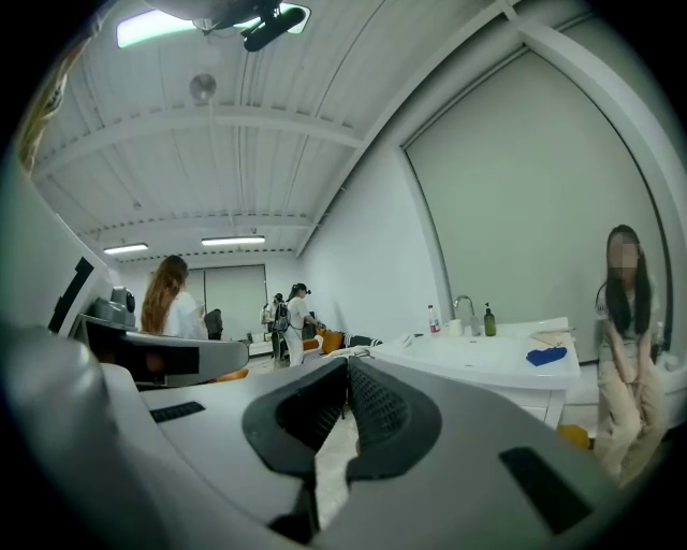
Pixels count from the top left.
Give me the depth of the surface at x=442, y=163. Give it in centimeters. It's about 112 centimetres away.
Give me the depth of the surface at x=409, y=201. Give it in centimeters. It's about 131 centimetres away.
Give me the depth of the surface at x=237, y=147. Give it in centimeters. It's about 138 centimetres away.
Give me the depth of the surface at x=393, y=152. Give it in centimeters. It's about 138 centimetres away.
